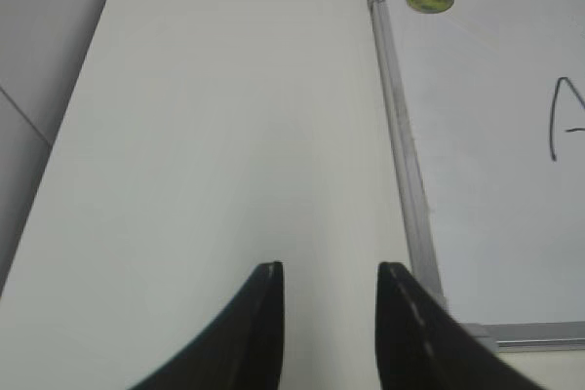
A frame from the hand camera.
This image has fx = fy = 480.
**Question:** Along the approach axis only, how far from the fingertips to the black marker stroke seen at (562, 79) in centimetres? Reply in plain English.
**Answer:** 37.9cm from the fingertips.

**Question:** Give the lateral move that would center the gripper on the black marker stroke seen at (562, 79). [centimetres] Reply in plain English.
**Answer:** 24.0cm to the right.

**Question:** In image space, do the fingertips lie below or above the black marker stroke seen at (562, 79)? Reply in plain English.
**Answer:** The fingertips appear below the black marker stroke seen at (562, 79) in the picture.

